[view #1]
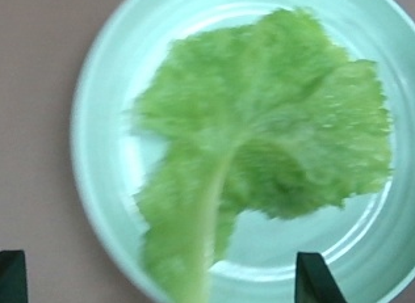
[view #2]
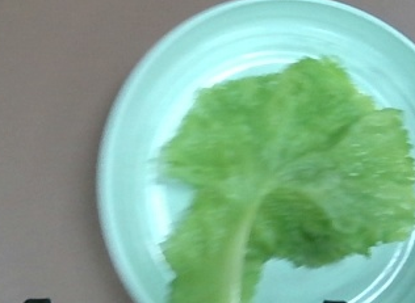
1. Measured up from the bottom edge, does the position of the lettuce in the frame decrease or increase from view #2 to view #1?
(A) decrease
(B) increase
B
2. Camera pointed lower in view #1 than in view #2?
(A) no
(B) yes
B
